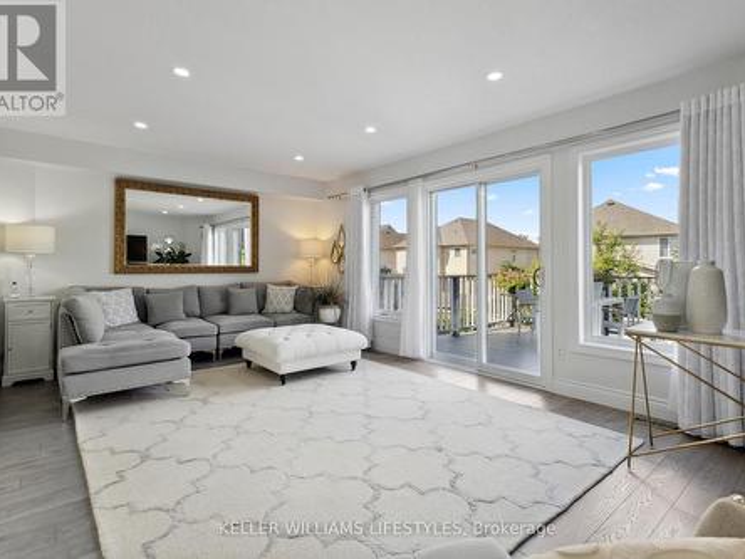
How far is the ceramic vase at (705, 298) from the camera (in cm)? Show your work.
Endpoints: (706, 261), (706, 335)
Real size: about 38.7 cm
Size in the image = 335 - 261 = 74 px
Focal length: about 410 px
Distance = focal length * real size / size in the image = 410 * 38.7 / 74 = 214.4 cm
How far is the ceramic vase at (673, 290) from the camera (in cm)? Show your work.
Endpoints: (676, 259), (666, 331)
Real size: about 40.4 cm
Size in the image = sqrt((676 - 666)^2 + (331 - 259)^2) = 73 px
Distance = focal length * real size / size in the image = 410 * 40.4 / 73 = 226.9 cm
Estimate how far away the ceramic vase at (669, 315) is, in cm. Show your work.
Endpoints: (667, 294), (667, 332)
Real size: about 20.7 cm
Size in the image = 332 - 294 = 38 px
Distance = focal length * real size / size in the image = 410 * 20.7 / 38 = 223.3 cm
